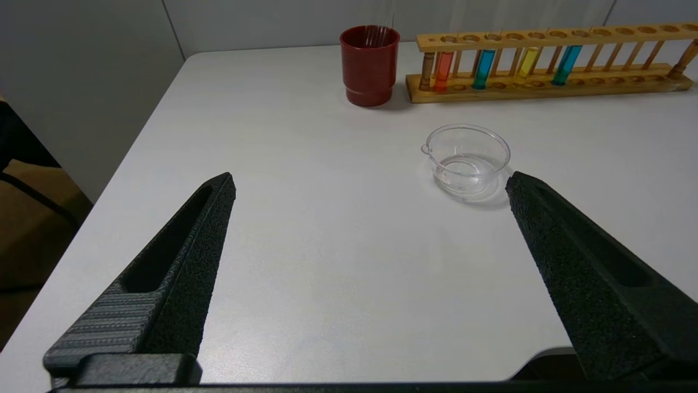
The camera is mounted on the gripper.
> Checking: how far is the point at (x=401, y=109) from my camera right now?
49.6 centimeters
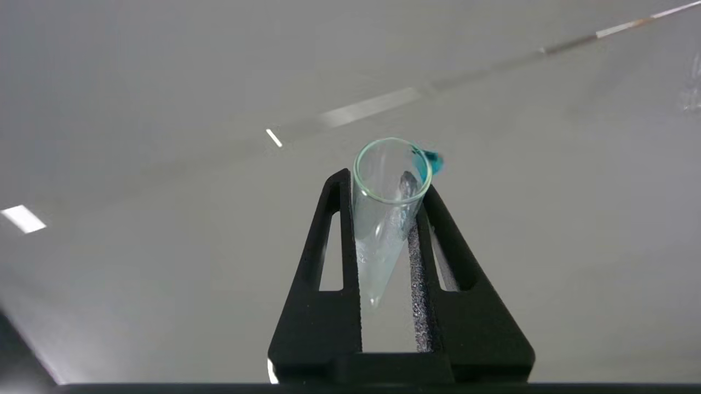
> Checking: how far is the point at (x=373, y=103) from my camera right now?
38.4 centimeters
